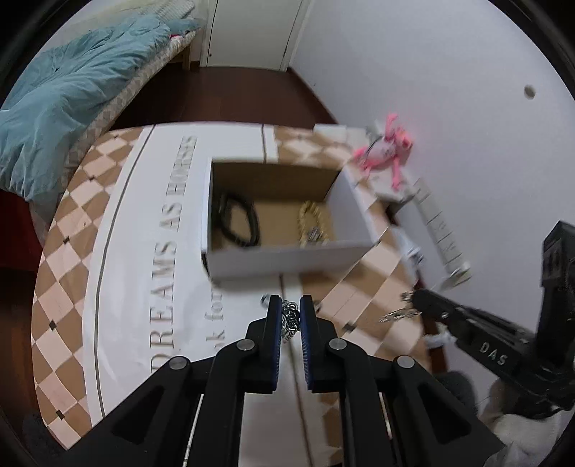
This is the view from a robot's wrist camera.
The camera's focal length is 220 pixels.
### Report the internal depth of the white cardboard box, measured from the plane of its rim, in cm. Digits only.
6.9

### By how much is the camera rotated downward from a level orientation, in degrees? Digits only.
55

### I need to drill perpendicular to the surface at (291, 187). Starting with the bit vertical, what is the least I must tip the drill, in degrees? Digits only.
86

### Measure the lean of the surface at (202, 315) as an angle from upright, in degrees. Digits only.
90

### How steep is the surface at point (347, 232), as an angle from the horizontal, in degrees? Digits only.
87

